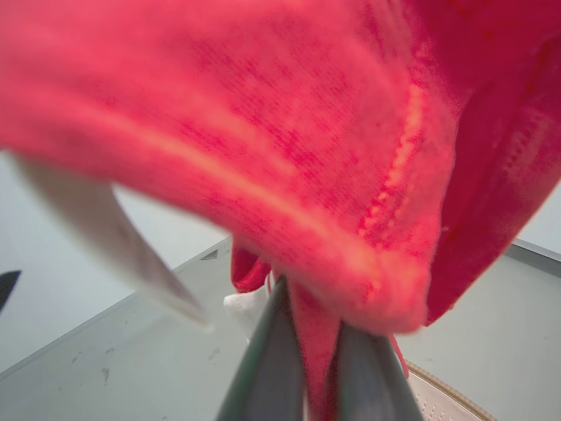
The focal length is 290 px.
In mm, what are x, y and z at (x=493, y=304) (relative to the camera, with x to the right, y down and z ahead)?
(476, 211, 592)

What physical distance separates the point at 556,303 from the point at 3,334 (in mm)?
1114

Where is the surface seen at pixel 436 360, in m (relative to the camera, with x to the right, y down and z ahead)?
(0.302, 0.292, 0.526)

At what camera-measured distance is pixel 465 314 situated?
58.7cm

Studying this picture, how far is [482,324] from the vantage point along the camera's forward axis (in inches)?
22.06

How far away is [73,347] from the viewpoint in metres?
0.600

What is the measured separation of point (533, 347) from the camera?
50.2cm

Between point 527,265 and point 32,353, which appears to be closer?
point 32,353

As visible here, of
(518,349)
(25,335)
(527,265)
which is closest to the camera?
(518,349)

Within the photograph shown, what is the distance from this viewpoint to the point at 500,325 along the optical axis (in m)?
0.551

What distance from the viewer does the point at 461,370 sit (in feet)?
1.646

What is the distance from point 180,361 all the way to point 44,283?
11.92 inches

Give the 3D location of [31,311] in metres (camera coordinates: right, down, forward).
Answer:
(-0.471, 0.192, 0.572)

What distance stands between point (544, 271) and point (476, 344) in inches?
11.19

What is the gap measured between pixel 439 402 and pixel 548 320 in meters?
0.412

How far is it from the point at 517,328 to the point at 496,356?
9.0 cm

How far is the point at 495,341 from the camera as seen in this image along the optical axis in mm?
527

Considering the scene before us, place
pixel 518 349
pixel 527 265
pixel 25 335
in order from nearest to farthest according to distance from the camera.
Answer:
pixel 518 349, pixel 25 335, pixel 527 265

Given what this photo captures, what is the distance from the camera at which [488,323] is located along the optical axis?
0.560 meters

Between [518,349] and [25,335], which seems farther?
[25,335]

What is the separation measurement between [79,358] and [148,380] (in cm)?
16.9

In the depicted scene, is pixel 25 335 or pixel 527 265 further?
pixel 527 265

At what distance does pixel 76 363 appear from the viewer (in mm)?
568
